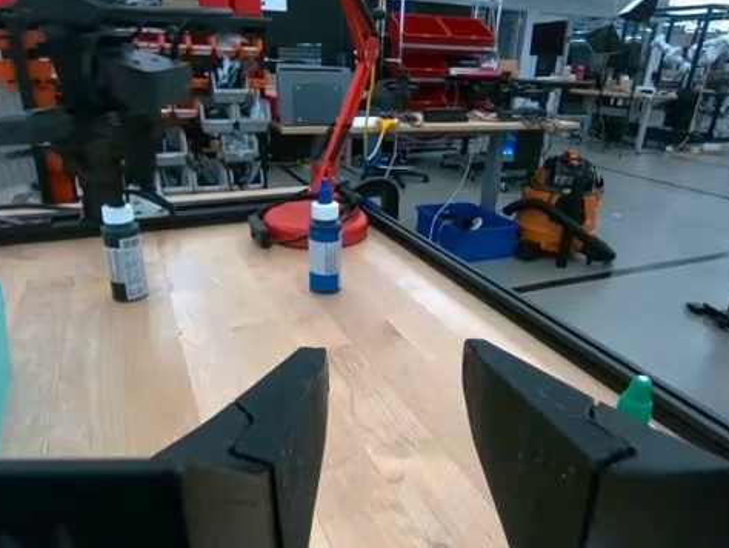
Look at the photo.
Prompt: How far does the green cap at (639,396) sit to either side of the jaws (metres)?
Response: From here, 0.104 m to the right.

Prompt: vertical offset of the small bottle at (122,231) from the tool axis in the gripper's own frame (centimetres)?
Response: In gripper coordinates, the vertical correction needed to align with the small bottle at (122,231) is 7.6 cm down.

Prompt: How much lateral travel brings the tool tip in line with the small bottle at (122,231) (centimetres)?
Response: 23.0 cm to the left to line up with the small bottle at (122,231).

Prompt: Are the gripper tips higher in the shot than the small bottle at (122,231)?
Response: Nope.

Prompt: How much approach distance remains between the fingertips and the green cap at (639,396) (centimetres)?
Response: Roughly 7.0 cm.

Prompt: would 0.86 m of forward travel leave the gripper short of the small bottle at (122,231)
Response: Nope

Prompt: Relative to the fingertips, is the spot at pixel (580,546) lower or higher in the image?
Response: In the image, the spot at pixel (580,546) appears lower than the fingertips.

